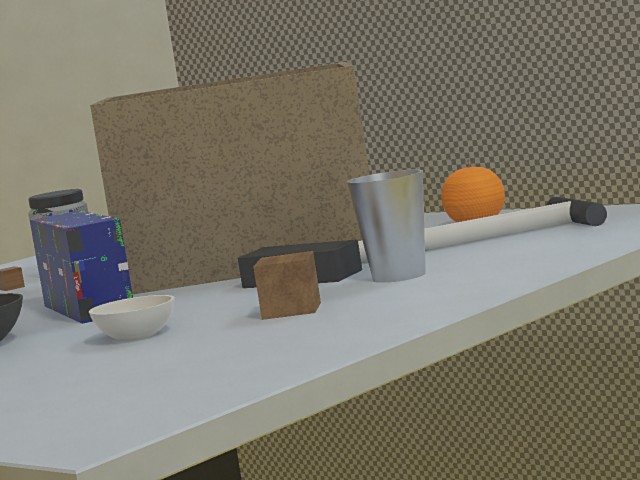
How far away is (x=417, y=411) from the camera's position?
94.51 inches

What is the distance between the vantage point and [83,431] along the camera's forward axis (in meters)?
1.211

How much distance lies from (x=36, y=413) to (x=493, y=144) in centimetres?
106.3

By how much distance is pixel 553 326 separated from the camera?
221.0 cm

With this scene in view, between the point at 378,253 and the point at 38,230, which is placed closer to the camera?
the point at 378,253

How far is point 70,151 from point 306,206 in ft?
11.543

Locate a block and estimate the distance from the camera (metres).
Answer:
(11, 278), 2.033 metres

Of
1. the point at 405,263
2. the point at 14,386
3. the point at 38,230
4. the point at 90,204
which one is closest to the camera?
the point at 14,386

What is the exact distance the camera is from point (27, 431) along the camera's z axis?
4.064ft

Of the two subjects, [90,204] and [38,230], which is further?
[90,204]

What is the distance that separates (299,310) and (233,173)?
32.0 cm

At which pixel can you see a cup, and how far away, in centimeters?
[391, 223], 165.0 centimeters

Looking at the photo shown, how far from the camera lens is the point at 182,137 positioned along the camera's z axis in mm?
1825

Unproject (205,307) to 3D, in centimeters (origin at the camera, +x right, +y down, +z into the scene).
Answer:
(-11.9, 7.0, 168.4)

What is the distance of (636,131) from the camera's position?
2065 millimetres

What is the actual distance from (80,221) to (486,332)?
1.655 ft

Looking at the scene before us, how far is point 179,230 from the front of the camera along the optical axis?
1.839 m

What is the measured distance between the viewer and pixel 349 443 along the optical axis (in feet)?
8.217

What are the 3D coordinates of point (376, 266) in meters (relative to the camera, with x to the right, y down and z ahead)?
(0.058, 0.027, 1.671)
